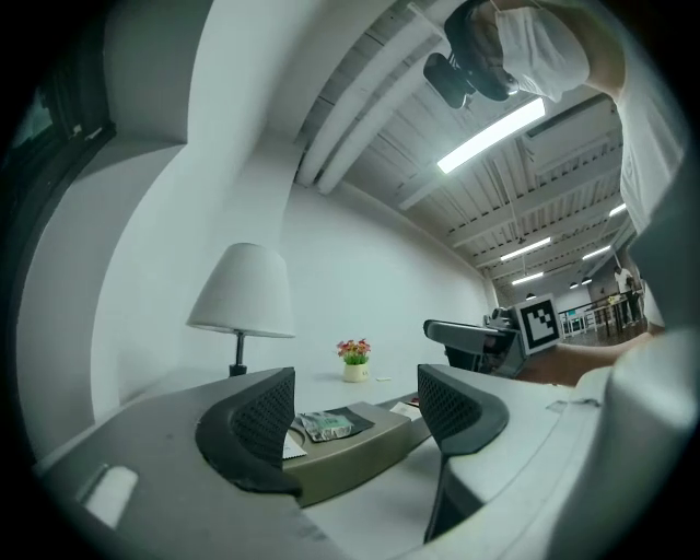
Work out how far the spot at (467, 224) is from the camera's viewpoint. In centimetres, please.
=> 260
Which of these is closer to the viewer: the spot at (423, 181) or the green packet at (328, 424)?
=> green packet at (328, 424)
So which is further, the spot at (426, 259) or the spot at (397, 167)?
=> spot at (426, 259)
